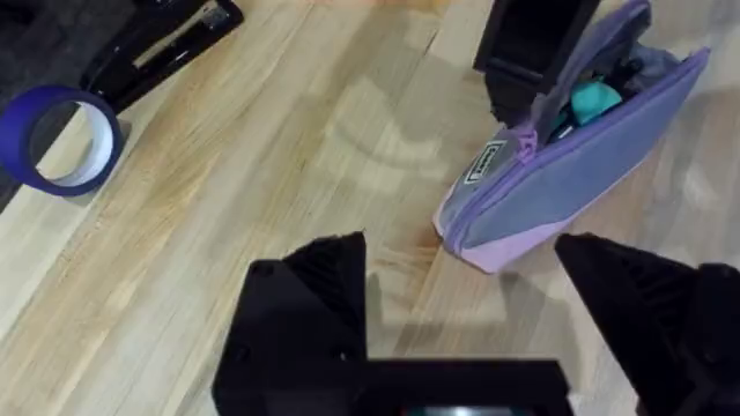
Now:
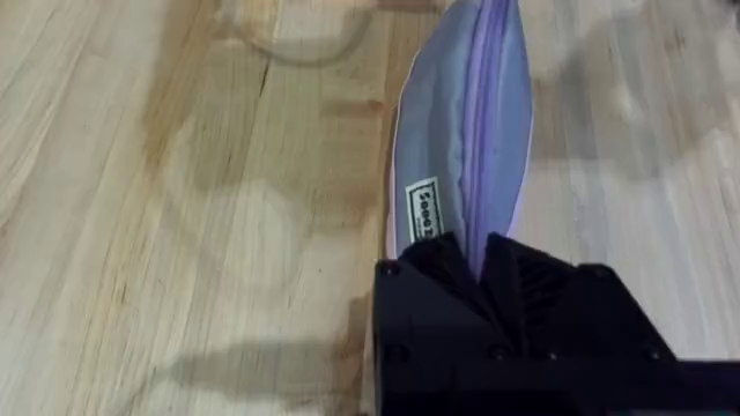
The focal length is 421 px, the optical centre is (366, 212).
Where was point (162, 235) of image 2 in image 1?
[334, 135]
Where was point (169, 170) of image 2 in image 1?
[349, 94]
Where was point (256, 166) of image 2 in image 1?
[405, 106]
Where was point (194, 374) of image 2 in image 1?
[331, 224]
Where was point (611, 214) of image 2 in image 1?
[680, 214]
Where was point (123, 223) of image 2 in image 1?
[313, 121]
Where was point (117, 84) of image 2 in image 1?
[331, 29]
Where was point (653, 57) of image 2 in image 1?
out of view
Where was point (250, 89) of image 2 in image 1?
[418, 50]
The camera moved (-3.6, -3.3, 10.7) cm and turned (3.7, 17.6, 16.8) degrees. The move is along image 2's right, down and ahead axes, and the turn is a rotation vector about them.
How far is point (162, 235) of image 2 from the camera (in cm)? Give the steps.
Same point in image 1: (334, 135)
Lens distortion: small
Without the rotation = (334, 135) rotated by (-3.7, -17.6, -16.8) degrees = (180, 191)
Shift in y = 191 - 235 = -44 px
Pixels from centre = 191 - 212 = -21 px
Depth = (focal length · move down - pixels from centre · move ahead) / shift = (421 · (-3.3) - (-21) · 10.7) / (-44) = (-1389.3 - (-224.7)) / (-44) = -1164.6 / (-44) = 26.5 cm
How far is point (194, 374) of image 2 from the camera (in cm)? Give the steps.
Same point in image 1: (331, 224)
Lens distortion: small
Without the rotation = (331, 224) rotated by (-3.7, -17.6, -16.8) degrees = (204, 283)
Shift in y = 283 - 374 = -91 px
Pixels from centre = 283 - 212 = 71 px
Depth = (focal length · move down - pixels from centre · move ahead) / shift = (421 · (-3.3) - 71 · 10.7) / (-91) = (-1389.3 - 759.7) / (-91) = -2149 / (-91) = 23.6 cm
